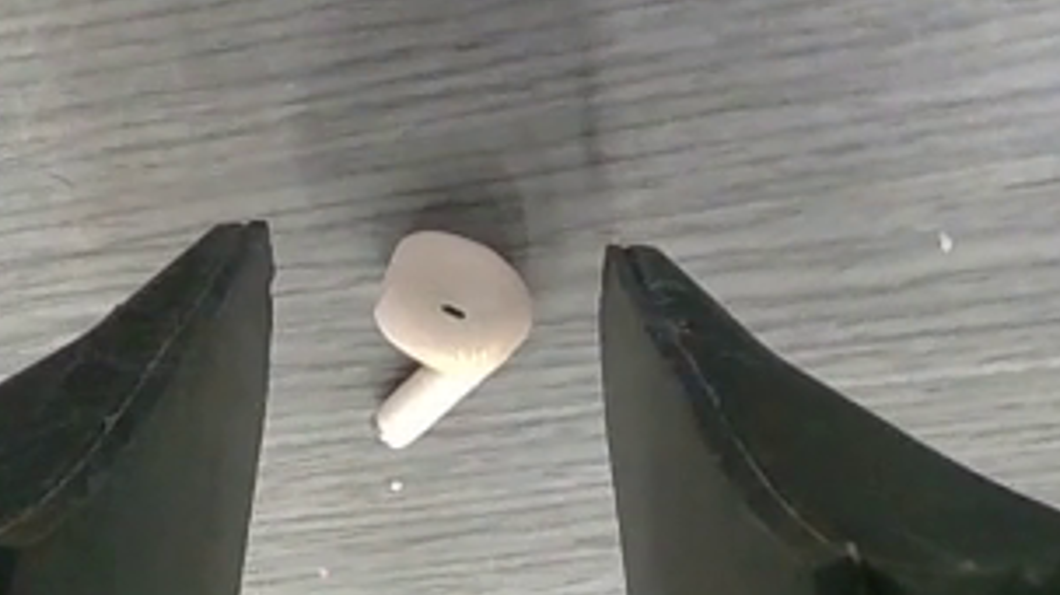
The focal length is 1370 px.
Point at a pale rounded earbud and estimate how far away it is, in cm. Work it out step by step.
Location: (456, 313)
Edges: (390, 339), (523, 339)
Size in pixels = 523 - 390 = 133 px
Actual size ~ 1.5 cm
Distance from the camera = focal length * actual size / size in pixels = 1370 * 1.5 / 133 = 15.5 cm
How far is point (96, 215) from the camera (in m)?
0.165
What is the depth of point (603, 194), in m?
0.159
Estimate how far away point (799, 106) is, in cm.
15.2
